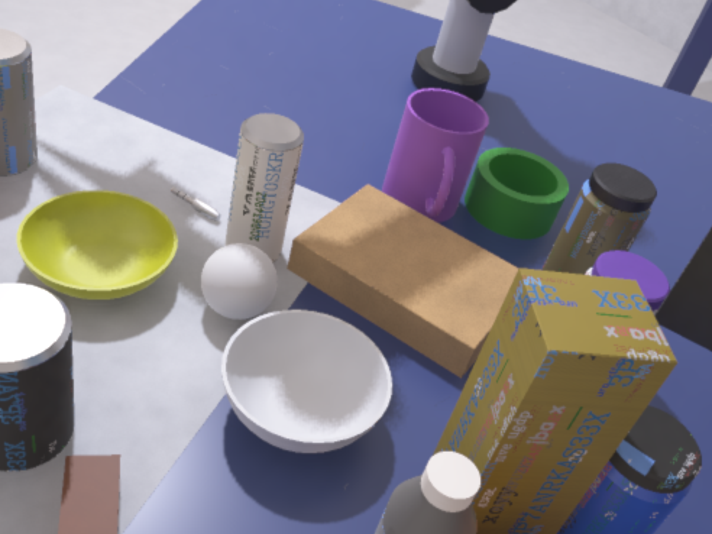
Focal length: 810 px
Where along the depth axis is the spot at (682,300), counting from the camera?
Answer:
548 mm
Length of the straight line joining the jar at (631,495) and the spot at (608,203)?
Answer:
292 mm
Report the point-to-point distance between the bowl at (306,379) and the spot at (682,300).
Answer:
283 mm
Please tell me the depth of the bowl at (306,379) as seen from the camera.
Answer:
641 mm
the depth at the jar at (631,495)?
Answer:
506 mm
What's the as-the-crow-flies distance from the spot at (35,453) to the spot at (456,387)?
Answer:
333 mm
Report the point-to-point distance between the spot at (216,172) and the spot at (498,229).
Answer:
300 mm
